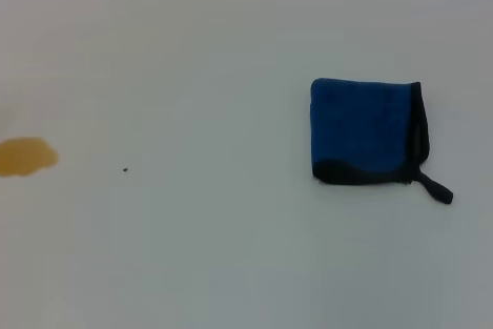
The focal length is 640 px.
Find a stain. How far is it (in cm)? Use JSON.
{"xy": [20, 157], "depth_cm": 59.5}
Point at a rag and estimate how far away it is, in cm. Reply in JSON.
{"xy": [366, 131], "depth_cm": 59.8}
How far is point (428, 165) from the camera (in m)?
0.597
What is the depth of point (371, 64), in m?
0.665
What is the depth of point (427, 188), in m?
0.580
